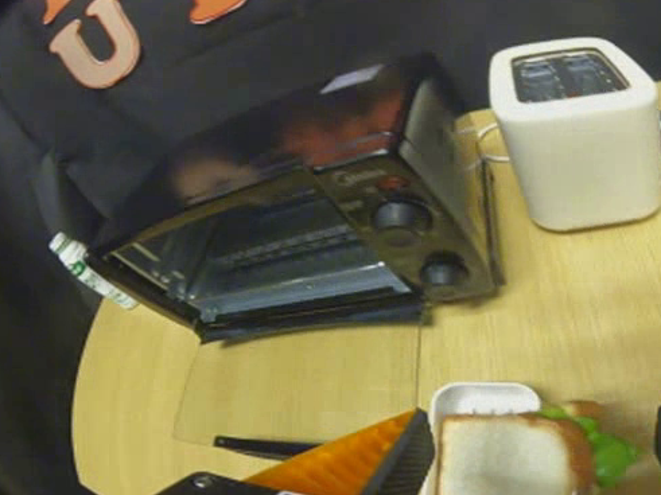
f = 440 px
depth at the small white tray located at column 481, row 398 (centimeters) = 26.1
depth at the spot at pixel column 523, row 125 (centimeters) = 28.0
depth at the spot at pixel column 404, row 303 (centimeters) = 36.4
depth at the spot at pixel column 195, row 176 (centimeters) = 38.0
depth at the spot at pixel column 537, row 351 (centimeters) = 30.2
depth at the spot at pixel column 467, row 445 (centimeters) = 20.9
